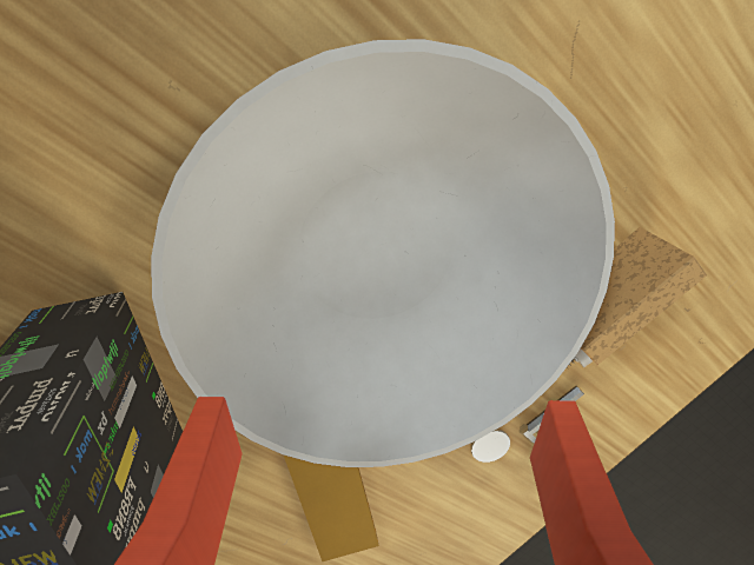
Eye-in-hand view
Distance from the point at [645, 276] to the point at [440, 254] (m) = 0.08 m
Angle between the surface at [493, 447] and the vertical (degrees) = 90 degrees
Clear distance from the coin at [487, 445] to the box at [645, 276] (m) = 0.06 m
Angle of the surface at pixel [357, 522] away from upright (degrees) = 90 degrees
